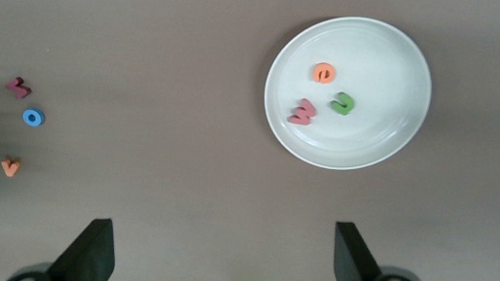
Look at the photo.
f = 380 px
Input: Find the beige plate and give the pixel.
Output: (399,134)
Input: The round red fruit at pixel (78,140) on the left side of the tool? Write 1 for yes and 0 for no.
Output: I don't see any round red fruit in this image.
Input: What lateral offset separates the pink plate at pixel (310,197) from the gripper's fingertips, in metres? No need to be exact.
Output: I can't see the pink plate here.
